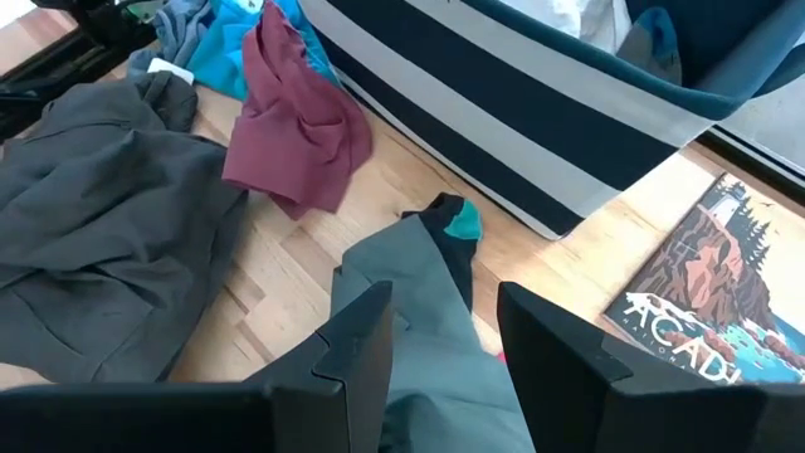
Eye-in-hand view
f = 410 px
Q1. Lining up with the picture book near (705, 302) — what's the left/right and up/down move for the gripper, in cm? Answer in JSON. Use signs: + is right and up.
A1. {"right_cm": 27.0, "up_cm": -14.6}

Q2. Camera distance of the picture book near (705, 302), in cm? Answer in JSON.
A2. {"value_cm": 38.4}

